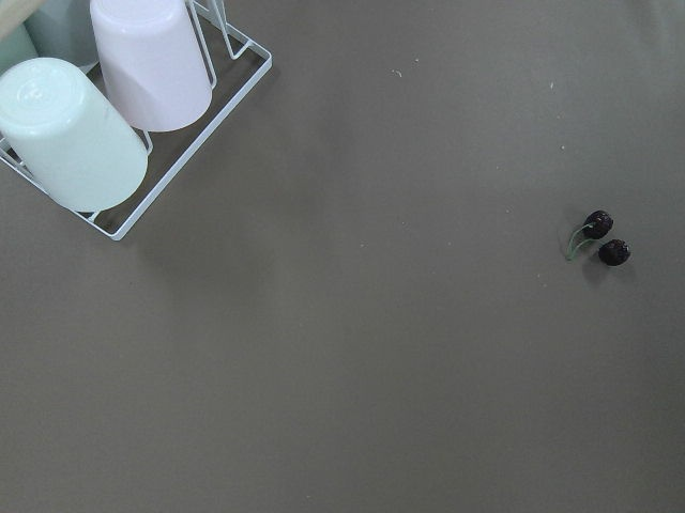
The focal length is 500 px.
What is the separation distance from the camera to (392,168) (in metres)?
0.479

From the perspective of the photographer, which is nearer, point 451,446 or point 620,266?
point 451,446

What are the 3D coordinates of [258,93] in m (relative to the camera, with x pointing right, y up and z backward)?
(-0.081, 0.160, -0.480)

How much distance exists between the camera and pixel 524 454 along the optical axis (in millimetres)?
432

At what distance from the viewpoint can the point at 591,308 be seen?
0.471 metres

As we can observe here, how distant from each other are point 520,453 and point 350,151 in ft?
1.028

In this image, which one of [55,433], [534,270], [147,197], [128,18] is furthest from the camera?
[534,270]

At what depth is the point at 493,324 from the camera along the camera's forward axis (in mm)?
455

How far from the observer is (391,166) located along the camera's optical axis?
1.573ft

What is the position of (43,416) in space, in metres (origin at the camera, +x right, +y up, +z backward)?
(-0.236, -0.124, -0.391)

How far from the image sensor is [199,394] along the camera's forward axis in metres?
0.410

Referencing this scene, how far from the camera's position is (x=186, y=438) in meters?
0.400

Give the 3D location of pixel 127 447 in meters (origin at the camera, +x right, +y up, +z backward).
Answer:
(-0.170, -0.149, -0.394)

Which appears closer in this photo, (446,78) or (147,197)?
(147,197)

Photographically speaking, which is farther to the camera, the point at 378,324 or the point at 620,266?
the point at 620,266

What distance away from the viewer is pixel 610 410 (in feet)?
1.477

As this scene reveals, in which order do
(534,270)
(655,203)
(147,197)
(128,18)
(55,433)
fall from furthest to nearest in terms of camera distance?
(655,203) > (534,270) > (147,197) > (55,433) > (128,18)

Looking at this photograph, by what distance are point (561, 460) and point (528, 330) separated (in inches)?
4.50

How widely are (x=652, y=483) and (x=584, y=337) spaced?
0.138 m

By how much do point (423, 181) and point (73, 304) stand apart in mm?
329

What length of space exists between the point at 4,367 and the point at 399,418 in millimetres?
324

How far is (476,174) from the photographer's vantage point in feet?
1.604

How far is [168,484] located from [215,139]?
0.299 meters
